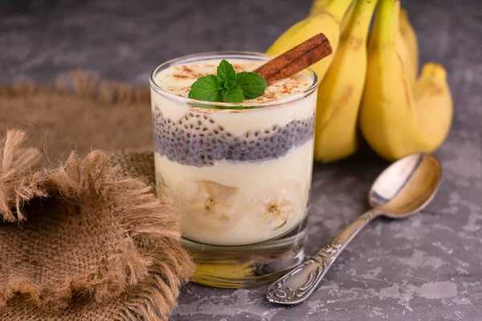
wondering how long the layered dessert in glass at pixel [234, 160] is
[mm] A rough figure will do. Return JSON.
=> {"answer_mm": 95}
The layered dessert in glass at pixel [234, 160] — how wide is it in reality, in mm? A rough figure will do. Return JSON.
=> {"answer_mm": 68}
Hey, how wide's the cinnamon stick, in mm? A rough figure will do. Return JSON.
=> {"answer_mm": 10}
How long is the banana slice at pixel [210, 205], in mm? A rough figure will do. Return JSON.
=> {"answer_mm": 30}
